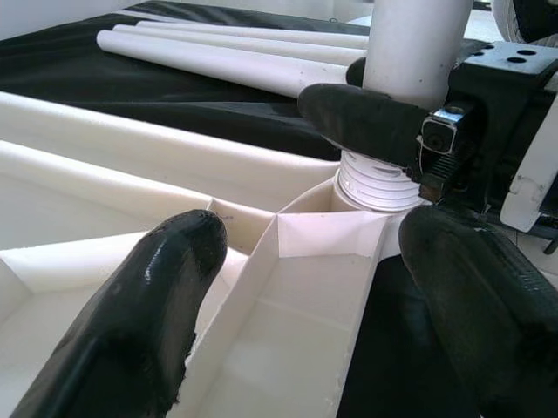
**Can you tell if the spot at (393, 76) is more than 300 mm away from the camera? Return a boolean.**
false

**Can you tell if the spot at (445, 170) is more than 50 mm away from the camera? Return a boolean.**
true

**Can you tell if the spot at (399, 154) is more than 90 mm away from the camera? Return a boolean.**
true

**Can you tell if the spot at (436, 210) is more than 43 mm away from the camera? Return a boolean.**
true

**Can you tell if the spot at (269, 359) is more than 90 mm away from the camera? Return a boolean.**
true

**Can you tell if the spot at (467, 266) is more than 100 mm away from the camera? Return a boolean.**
false

